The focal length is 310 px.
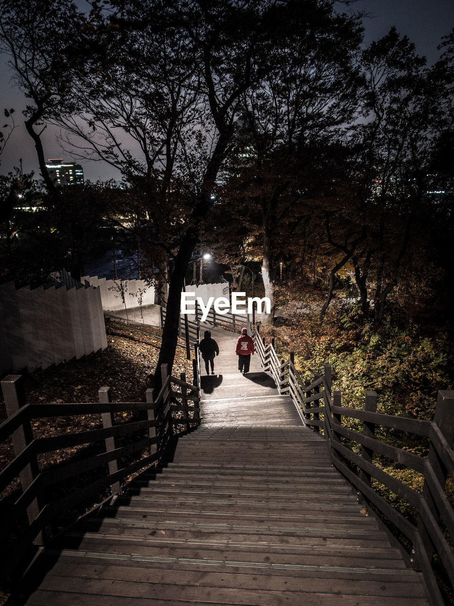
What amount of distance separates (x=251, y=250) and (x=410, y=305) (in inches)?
565

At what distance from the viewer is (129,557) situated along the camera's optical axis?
6.90ft

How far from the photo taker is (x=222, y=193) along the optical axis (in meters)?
11.6

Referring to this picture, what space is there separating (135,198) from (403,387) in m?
12.6

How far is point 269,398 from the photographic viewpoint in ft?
32.2

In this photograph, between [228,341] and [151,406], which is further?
[228,341]

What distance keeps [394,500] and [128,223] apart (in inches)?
558

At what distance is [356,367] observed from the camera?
1271cm

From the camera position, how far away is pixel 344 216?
741 inches

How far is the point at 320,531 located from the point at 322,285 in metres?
30.8

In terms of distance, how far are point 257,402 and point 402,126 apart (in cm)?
1480

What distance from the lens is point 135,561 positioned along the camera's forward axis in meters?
2.07

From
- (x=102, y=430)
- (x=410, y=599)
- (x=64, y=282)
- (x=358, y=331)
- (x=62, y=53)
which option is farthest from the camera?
(x=358, y=331)

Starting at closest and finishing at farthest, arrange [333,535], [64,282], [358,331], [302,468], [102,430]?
1. [333,535]
2. [102,430]
3. [302,468]
4. [64,282]
5. [358,331]

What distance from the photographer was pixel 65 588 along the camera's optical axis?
184 cm

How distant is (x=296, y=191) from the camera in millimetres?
20156

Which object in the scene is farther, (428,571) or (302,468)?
(302,468)

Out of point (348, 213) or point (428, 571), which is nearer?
point (428, 571)

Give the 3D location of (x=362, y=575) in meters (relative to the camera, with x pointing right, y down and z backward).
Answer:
(0.80, 1.62, -1.88)

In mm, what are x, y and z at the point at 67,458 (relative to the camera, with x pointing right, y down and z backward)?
(-2689, 2625, -5316)

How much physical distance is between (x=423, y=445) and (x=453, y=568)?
10.4 meters

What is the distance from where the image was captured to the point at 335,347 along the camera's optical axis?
52.2 ft

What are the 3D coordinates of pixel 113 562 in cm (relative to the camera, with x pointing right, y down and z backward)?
(-74, 169, -206)
